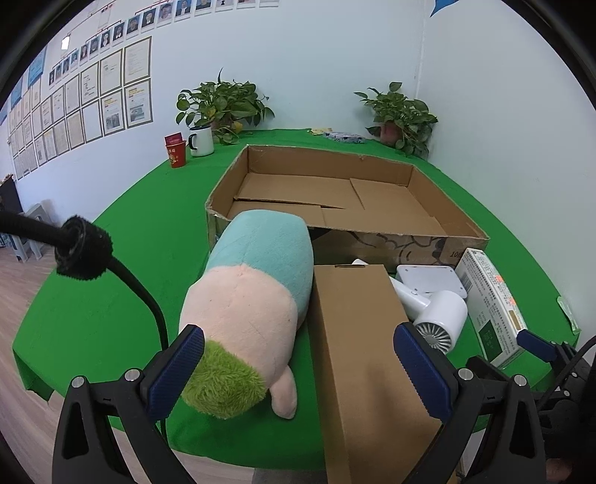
From the camera, how far is the surface at x=462, y=108, in inches? No need to be exact. Return JSON.
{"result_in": 26}

how far apart the surface at x=370, y=422 and the surface at x=370, y=245
Answer in inches. No need to be exact. Return JSON.
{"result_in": 8}

Along the viewing direction, how far away is the surface at x=189, y=362, in inches? No need to be exact. Return JSON.
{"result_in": 3}

Is the surface at x=370, y=422 nearer to the camera than the surface at x=268, y=417, or the other way round? Return JSON.
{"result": "surface at x=370, y=422"}

please estimate depth for the surface at x=306, y=260
Answer in inches. No need to be exact. Return JSON.
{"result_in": 8}

